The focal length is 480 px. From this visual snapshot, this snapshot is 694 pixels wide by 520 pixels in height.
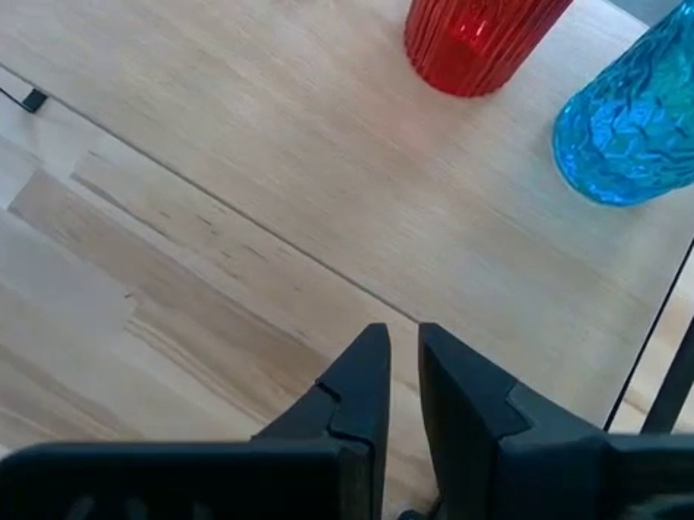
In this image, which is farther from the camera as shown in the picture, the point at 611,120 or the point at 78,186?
the point at 78,186

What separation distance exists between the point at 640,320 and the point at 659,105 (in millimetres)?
106

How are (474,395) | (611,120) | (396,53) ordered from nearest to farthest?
(474,395) < (611,120) < (396,53)

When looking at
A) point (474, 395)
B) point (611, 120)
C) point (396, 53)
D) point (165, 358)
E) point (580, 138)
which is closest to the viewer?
point (474, 395)

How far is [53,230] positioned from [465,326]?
0.30 m

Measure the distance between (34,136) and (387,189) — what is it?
291mm

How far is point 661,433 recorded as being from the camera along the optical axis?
0.593 feet

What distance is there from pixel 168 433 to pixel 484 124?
0.29 meters

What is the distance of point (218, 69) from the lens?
22.3cm

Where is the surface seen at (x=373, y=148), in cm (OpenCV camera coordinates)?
(1.3, -5.3, 22.4)

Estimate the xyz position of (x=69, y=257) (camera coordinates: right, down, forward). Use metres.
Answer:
(-0.200, -0.002, 0.346)

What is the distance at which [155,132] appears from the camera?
0.22 meters

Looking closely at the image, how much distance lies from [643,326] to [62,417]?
1.195ft

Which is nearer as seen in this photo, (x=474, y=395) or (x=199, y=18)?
(x=474, y=395)

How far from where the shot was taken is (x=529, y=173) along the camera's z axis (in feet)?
0.74

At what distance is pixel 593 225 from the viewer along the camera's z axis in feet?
0.74

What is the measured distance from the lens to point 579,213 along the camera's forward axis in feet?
0.74

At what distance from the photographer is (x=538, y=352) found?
0.21 m

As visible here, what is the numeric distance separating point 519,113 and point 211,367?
0.859 ft

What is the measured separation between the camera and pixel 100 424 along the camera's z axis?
1.092 ft

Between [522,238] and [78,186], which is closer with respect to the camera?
[522,238]

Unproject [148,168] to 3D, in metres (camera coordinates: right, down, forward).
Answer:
(-0.149, -0.069, 0.360)

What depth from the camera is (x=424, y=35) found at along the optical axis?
8.23 inches
